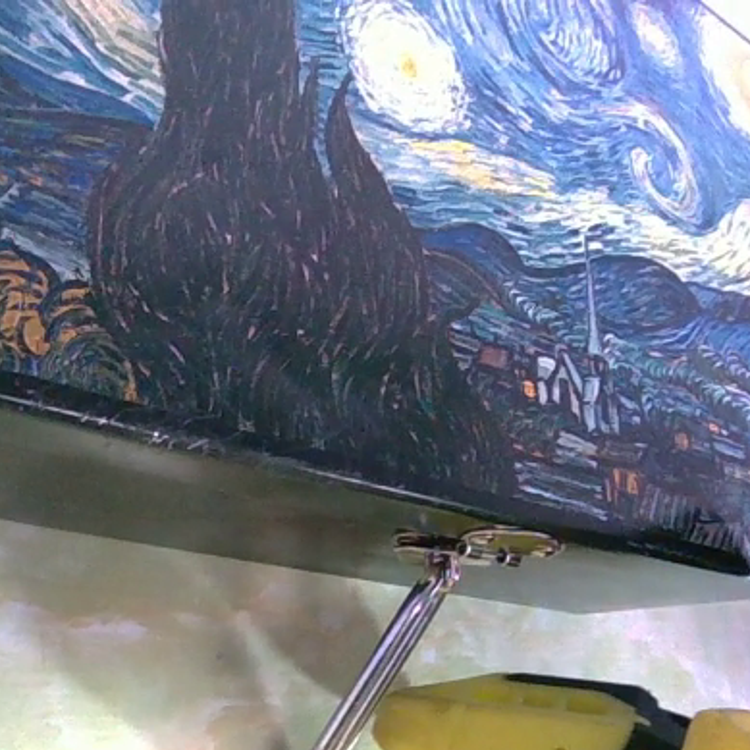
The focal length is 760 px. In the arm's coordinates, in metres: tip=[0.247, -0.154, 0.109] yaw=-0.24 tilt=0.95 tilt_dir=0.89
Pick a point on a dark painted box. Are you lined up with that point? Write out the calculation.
Dark painted box: at (274, 280)
Where the gripper would land if lowered straight down: (87, 701)
Error right in the image ~ -0.001 m
Error up in the image ~ 0.065 m
Image right, in the arm's axes = (cos(yaw), sin(yaw)) = (cos(-0.24), sin(-0.24)) = (0.971, -0.238)
Image up, in the arm's axes = (-sin(yaw), cos(yaw)) = (0.238, 0.971)
Move = error right * image right + error up * image up = -0.001 * (0.971, -0.238) + 0.065 * (0.238, 0.971) = (0.014, 0.063) m
Goal = tip + move = (0.247, -0.154) + (0.014, 0.063) = (0.261, -0.091) m
Length of the move = sqrt(0.014**2 + 0.063**2) = 0.065 m
Lined up (within 0.02 m)? 0.065 >= 0.02, so no
